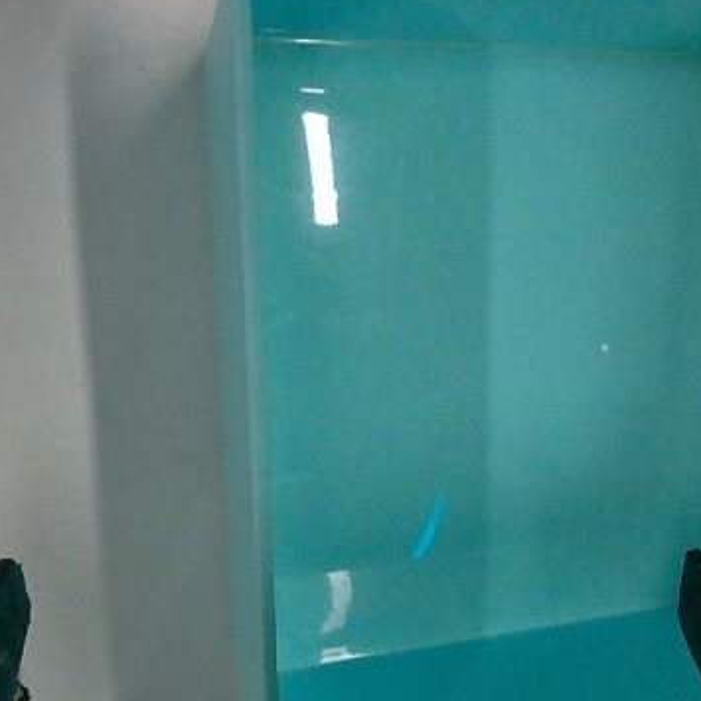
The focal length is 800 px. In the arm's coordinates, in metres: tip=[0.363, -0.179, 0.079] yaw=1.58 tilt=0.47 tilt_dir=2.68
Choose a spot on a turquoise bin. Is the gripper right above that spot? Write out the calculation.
Turquoise bin: at (563, 170)
Where the gripper would land: (204, 415)
Gap right in the picture ≈ 0.133 m
Gap up in the picture ≈ 0.082 m
Picture right, in the arm's axes = (cos(yaw), sin(yaw)) = (cos(1.58), sin(1.58)) = (-0.009, 1.000)
Picture up, in the arm's axes = (-sin(yaw), cos(yaw)) = (-1.000, -0.009)
Move = gap right * picture right + gap up * picture up = 0.133 * (-0.009, 1.000) + 0.082 * (-1.000, -0.009) = (-0.083, 0.132) m
New position = tip + move = (0.363, -0.179) + (-0.083, 0.132) = (0.280, -0.047) m
Distance to move = sqrt((-0.083)^2 + 0.132^2) = 0.156 m
Lined up (within 0.02 m)? 0.156 >= 0.02, so no
